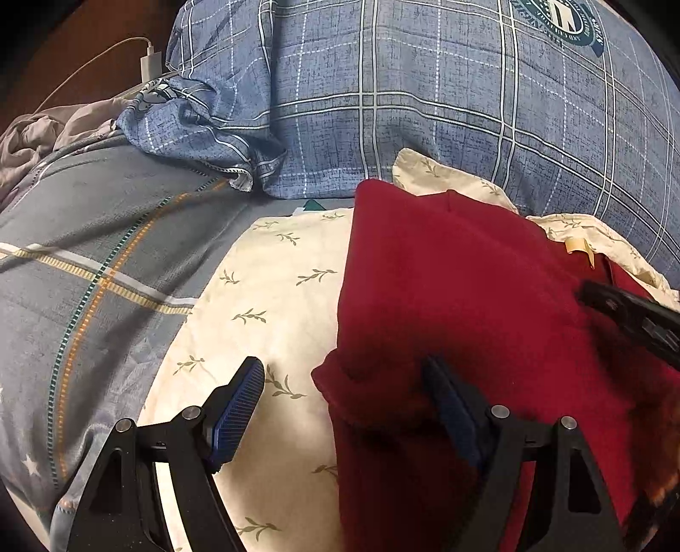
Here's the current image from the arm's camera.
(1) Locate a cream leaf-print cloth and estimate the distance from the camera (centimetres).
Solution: 272,297, 17 cm
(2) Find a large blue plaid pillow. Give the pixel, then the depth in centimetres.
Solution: 446,98, 20 cm
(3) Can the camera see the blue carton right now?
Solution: No
